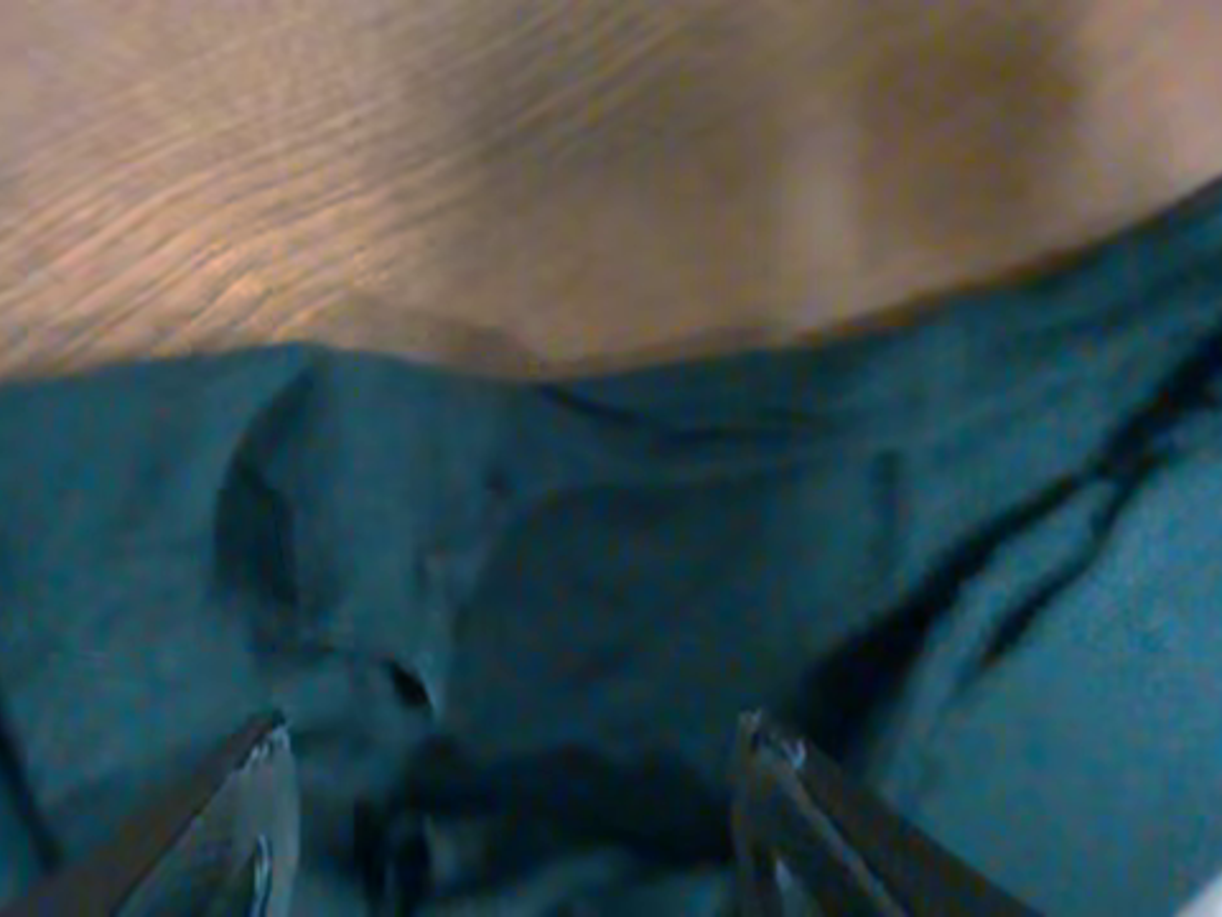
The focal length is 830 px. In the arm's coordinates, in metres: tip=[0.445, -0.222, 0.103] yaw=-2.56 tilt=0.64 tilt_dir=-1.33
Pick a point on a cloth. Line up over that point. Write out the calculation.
Cloth: pixel (950, 536)
Going straight down, the gripper lands at: (409, 660)
Error right in the picture ~ 0.159 m
Error up in the picture ~ 0.033 m
Picture right, in the arm's axes = (cos(yaw), sin(yaw)) = (cos(-2.56), sin(-2.56)) = (-0.836, -0.549)
Picture up, in the arm's axes = (-sin(yaw), cos(yaw)) = (0.549, -0.836)
Move = error right * picture right + error up * picture up = 0.159 * (-0.836, -0.549) + 0.033 * (0.549, -0.836) = (-0.115, -0.115) m
Target = tip + move = (0.445, -0.222) + (-0.115, -0.115) = (0.330, -0.337) m
Distance to move = sqrt((-0.115)**2 + (-0.115)**2) = 0.163 m
Lined up already (within 0.02 m)? 0.163 >= 0.02, so no
